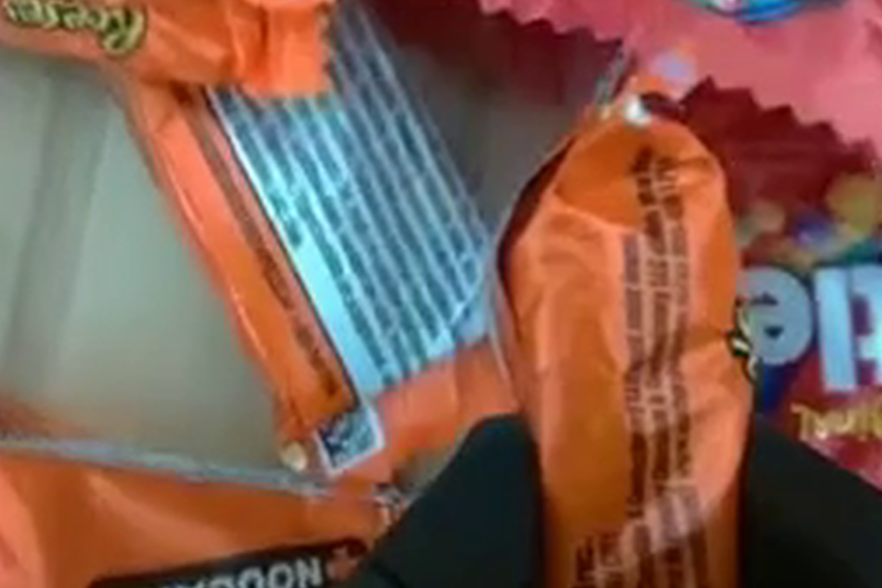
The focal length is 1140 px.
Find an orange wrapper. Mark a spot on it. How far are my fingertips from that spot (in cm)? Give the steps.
Where the fingertips would meet: at (627, 459), depth ≈ 10.9 cm
Orange wrapper: at (624, 246), depth ≈ 9.2 cm
Forward = object depth - fingertip depth = 9.2 - 10.9 = -1.7 cm
Right of the fingertips ≈ -0.2 cm
Down from the fingertips ≈ -2.0 cm
Distance = √(forward² + right² + down²) = √((-1.7)² + (-0.2)² + (-2.0)²) = 2.6 cm
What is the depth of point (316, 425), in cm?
13.1
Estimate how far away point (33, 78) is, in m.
0.14
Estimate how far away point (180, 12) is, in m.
0.12
